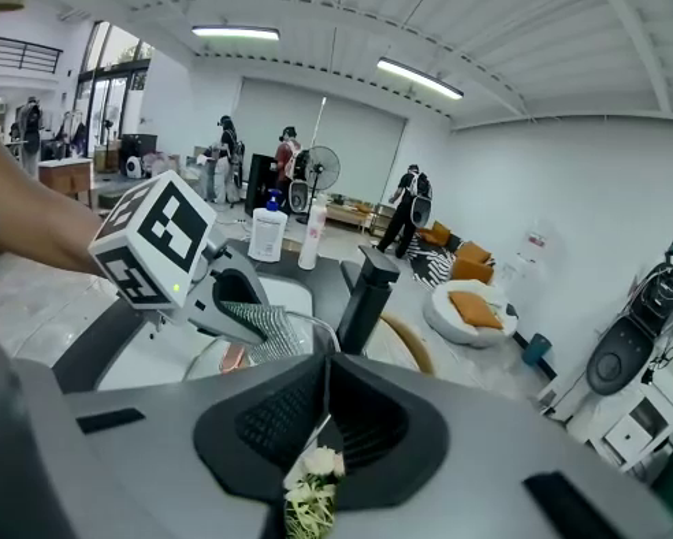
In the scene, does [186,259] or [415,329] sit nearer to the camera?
[186,259]

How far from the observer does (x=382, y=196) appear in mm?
4091

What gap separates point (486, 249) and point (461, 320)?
5.135 ft

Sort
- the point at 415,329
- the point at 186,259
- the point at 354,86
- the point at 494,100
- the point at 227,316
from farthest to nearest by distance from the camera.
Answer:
the point at 354,86 → the point at 494,100 → the point at 415,329 → the point at 227,316 → the point at 186,259

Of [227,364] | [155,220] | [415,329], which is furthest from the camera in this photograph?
[415,329]

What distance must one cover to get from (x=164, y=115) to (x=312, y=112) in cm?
306.7

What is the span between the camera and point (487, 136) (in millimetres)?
2525

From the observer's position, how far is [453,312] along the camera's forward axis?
1.718 m

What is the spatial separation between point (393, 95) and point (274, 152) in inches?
99.80

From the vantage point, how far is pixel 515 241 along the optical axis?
210.3 cm

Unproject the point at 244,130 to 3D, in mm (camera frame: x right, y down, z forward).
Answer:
(-1774, -2640, 3270)

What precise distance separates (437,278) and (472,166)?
6.946 ft

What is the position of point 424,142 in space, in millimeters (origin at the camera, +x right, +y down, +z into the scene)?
(1763, -2482, 3496)

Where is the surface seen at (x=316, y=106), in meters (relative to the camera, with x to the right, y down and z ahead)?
(-0.365, -3.037, 3.193)

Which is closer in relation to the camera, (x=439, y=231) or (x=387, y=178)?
(x=439, y=231)

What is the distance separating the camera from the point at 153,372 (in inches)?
9.18

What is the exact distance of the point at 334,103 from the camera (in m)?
3.193

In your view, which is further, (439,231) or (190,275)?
(439,231)

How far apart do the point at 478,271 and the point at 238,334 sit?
2.939 meters

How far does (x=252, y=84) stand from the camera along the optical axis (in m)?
2.880

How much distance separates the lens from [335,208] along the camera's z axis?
3.836 metres

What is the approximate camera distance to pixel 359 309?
0.296 metres

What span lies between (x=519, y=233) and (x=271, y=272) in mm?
2886
